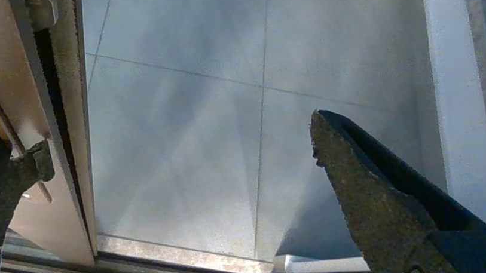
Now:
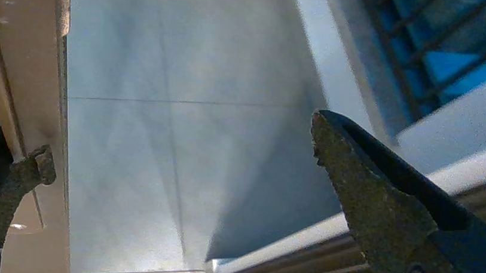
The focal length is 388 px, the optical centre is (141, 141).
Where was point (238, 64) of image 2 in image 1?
[344, 58]
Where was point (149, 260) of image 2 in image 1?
[220, 242]
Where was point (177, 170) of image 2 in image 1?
[262, 159]
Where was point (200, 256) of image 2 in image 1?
[271, 248]
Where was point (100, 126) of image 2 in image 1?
[190, 103]
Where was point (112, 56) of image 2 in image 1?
[212, 32]
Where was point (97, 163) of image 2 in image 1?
[183, 139]
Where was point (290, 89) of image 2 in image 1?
[396, 93]
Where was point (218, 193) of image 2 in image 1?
[300, 189]
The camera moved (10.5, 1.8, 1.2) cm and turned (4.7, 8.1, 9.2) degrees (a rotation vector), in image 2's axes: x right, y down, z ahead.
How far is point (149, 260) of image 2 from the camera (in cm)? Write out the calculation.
Same point in image 1: (220, 242)
Lens distortion: small
Without the rotation = (220, 242) rotated by (-4.7, -8.1, -9.2) degrees = (183, 264)
Shift in x = 183 - 149 = 34 px
Pixels from centre = 183 - 141 = 42 px
Depth = (focal length · move right - pixels from centre · move ahead) / shift = (388 · 10.5 - 42 · 1.2) / 34 = (4074 - 50.4) / 34 = 4023.6 / 34 = 118.3 cm
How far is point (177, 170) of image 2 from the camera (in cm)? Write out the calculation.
Same point in image 1: (262, 159)
Lens distortion: small
Without the rotation = (262, 159) rotated by (-4.7, -8.1, -9.2) degrees = (208, 175)
Shift in x = 208 - 177 = 31 px
Pixels from centre = 208 - 141 = 67 px
Depth = (focal length · move right - pixels from centre · move ahead) / shift = (388 · 10.5 - 67 · 1.2) / 31 = (4074 - 80.4) / 31 = 3993.6 / 31 = 128.8 cm
